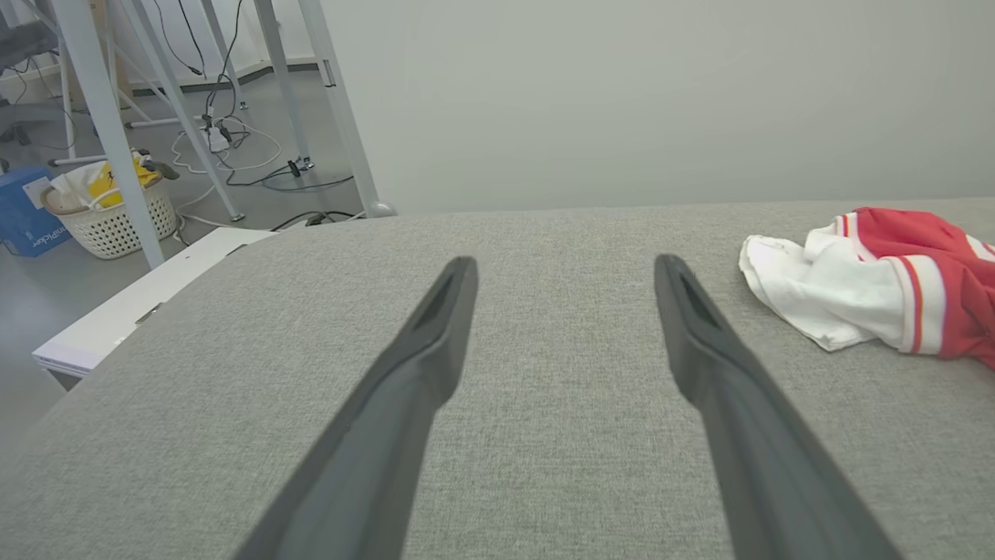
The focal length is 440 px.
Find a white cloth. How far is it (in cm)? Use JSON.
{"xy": [834, 295], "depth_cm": 24.0}
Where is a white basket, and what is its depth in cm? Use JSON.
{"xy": [99, 229], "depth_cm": 103.2}
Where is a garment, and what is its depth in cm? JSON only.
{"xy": [895, 279], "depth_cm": 22.8}
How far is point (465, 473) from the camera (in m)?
0.192
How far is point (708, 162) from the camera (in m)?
0.601
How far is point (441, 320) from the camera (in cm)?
8.1
